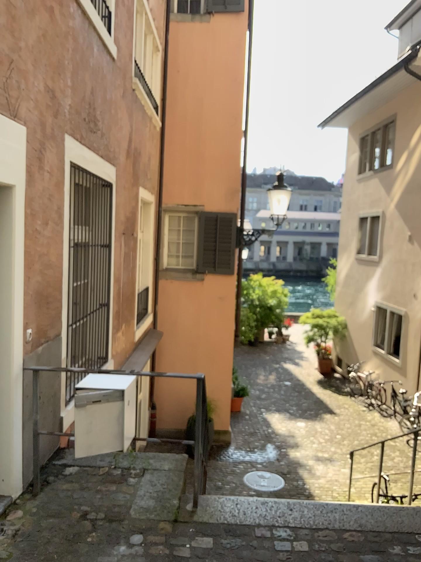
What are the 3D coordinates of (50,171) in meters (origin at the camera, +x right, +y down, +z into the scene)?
(-1.19, -0.80, 3.49)

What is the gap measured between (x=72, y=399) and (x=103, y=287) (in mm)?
2243

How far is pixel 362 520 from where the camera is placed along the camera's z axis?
3.08m

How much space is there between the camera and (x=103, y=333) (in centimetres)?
489

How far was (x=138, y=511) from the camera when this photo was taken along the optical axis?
9.96ft

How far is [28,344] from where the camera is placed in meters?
3.25

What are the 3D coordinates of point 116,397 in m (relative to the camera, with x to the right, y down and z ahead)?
(-0.57, 0.71, 2.84)

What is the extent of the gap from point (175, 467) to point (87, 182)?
8.76 feet

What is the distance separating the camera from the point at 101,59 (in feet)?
15.4

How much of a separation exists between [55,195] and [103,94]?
1.70 m

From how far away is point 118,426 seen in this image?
112 inches

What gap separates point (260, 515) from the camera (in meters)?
3.08

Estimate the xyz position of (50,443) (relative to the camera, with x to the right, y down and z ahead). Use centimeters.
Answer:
(-126, 128, 369)

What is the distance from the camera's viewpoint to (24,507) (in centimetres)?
307

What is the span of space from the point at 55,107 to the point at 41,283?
131 cm

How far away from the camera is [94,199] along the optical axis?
4.65 m

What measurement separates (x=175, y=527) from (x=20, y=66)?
2.98 m
